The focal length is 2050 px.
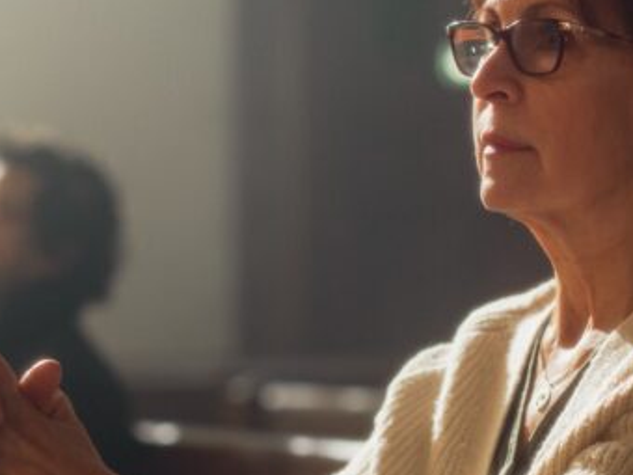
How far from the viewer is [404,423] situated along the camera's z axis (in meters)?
2.05

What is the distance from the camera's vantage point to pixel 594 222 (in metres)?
1.89

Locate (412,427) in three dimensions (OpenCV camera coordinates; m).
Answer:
(0.10, 0.19, 2.05)

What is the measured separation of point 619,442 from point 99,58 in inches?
295

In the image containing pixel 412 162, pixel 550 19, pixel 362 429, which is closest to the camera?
pixel 550 19

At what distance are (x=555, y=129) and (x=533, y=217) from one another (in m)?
0.09

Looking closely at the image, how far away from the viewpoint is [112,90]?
8.96 metres

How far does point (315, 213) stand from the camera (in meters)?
8.45

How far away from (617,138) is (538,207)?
0.09 m

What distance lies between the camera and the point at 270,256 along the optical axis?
8.60m

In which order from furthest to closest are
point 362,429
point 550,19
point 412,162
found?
point 412,162 → point 362,429 → point 550,19

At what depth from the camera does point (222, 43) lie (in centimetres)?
907

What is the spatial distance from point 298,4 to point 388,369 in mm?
2181

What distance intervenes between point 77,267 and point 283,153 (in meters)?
4.57

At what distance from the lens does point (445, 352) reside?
2115 millimetres

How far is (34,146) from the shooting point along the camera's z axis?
4.04 metres

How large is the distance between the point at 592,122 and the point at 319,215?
6597 mm

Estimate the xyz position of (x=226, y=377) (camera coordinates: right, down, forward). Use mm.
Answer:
(-287, 444, 6527)

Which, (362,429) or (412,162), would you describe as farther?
(412,162)

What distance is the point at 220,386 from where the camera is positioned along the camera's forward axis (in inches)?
241

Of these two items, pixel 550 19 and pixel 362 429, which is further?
pixel 362 429

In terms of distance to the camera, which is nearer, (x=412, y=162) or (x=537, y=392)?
(x=537, y=392)

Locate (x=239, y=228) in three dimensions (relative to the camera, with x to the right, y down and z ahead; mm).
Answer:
(-338, -41, 8987)
